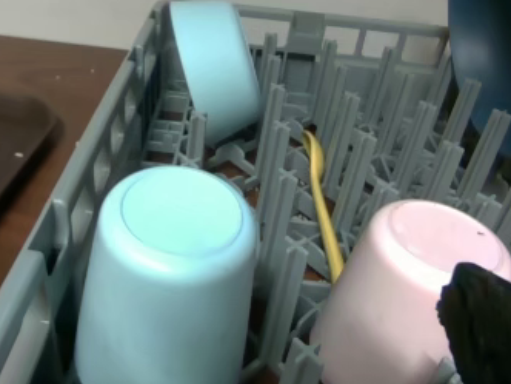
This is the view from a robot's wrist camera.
Tell me which way, left or right, the TCP should go for the yellow spoon @ (x=310, y=142). Answer in a sentence.
Aligning the TCP with the yellow spoon @ (x=310, y=142) requires a shift to the right.

Estimate how far from the lens the yellow spoon @ (x=310, y=142) is. Answer in a sentence.
Relative to the camera, the yellow spoon @ (x=310, y=142) sits at a depth of 40.7 cm.

